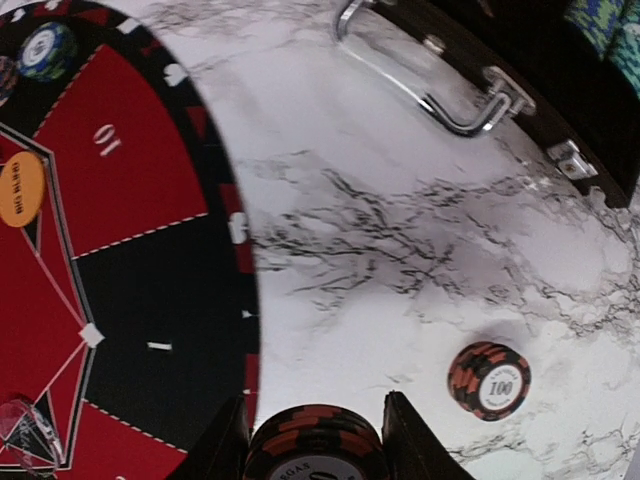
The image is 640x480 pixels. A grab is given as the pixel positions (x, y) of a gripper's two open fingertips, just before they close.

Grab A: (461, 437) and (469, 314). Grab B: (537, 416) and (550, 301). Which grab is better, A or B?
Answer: A

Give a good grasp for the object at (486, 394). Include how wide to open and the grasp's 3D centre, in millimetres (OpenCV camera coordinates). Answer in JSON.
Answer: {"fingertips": [[450, 422], [515, 330]], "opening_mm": 63, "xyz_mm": [96, 78, 165]}

